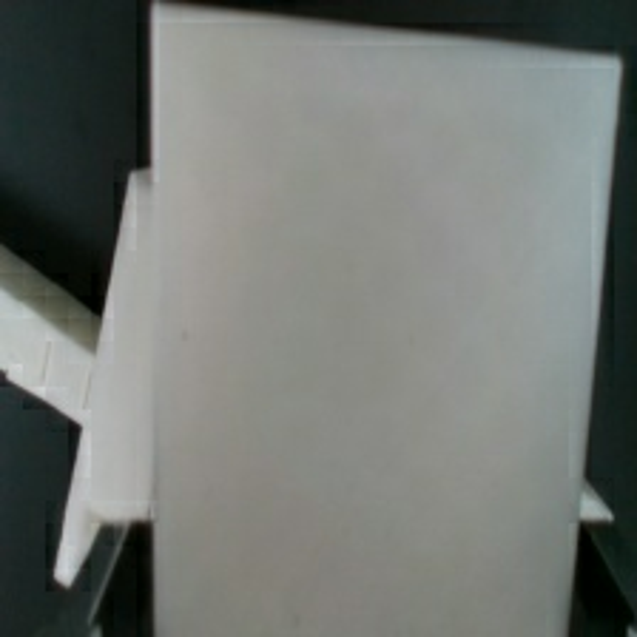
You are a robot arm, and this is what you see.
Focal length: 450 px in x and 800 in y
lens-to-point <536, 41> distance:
22.5 centimeters.
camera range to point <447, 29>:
22.3 centimeters.
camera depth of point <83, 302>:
23.2 centimeters.
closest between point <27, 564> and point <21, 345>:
Point <21, 345>.
